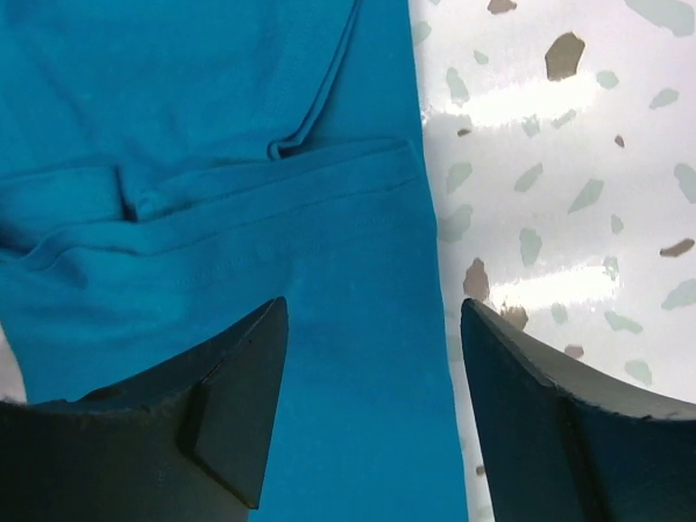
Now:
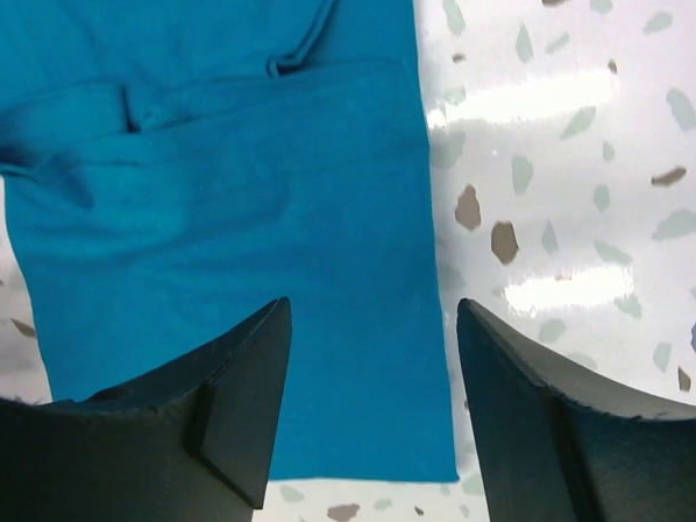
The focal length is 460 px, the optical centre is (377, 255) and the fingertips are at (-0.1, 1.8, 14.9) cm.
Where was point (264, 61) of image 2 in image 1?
[265, 145]
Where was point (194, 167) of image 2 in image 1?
[194, 252]
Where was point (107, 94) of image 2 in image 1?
[100, 177]
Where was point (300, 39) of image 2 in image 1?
[301, 120]
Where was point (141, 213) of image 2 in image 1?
[139, 297]
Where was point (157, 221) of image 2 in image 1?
[156, 306]
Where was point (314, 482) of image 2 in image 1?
out of view
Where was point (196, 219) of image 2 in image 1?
[196, 304]
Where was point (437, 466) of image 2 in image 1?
out of view
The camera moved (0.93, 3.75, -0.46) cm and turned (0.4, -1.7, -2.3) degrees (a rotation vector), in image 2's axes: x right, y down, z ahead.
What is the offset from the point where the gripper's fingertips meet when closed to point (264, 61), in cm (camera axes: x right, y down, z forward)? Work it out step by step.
In image 1: (265, 145)
Lens distortion: small
With the camera's turn undone = (265, 145) rotated by (-0.4, 1.7, 2.3) degrees = (284, 145)
Disparity in y = 145 - 61 = 84 px
Pixels from centre = 145 - 255 = -110 px
Depth = (focal length · move down - pixels from centre · move ahead) / disparity = (460 · 3.75 - (-110) · (-0.46)) / 84 = (1725 - 50.6) / 84 = 1674.4 / 84 = 19.9 cm
Right of the camera = (x - centre x) · depth / focal length = (264 - 377) · 19.9 / 460 = -4.9 cm
Down from the camera = (y - centre y) · depth / focal length = (61 - 255) · 19.9 / 460 = -8.4 cm
From the fingertips = (right, down, depth) - fingertips = (-4.9, -8.4, 19.9) - (-0.1, 1.8, 14.9) = (-4.8, -10.2, 5.0) cm
Between the fingers? no
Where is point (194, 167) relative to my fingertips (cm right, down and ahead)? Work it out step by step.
In image 1: (194, 252)
Lens distortion: small
With the camera's turn undone = (194, 252) rotated by (-0.4, 1.7, 2.3) degrees = (210, 248)
Disparity in y = 248 - 167 = 81 px
Pixels from centre = 248 - 255 = -7 px
Depth = (focal length · move down - pixels from centre · move ahead) / disparity = (460 · 3.75 - (-7) · (-0.46)) / 81 = (1725 - 3.22) / 81 = 1721.78 / 81 = 21.3 cm
Right of the camera = (x - centre x) · depth / focal length = (194 - 377) · 21.3 / 460 = -8.5 cm
Down from the camera = (y - centre y) · depth / focal length = (167 - 255) · 21.3 / 460 = -4.1 cm
From the fingertips = (right, down, depth) - fingertips = (-8.5, -4.1, 21.3) - (-0.1, 1.8, 14.9) = (-8.4, -5.9, 6.4) cm
Between the fingers? no
